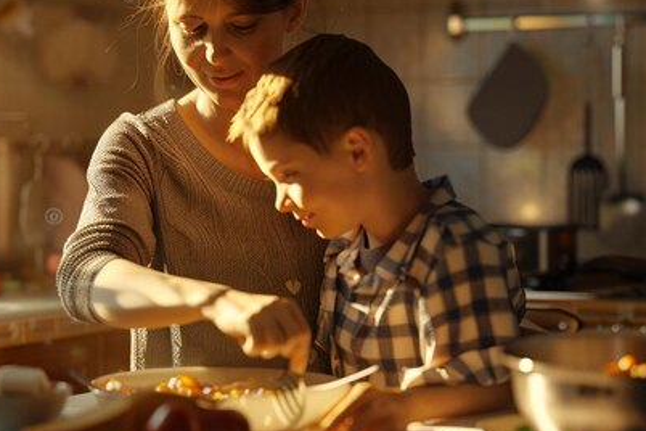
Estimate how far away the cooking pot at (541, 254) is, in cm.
356.8
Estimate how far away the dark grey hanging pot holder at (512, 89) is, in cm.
393.9
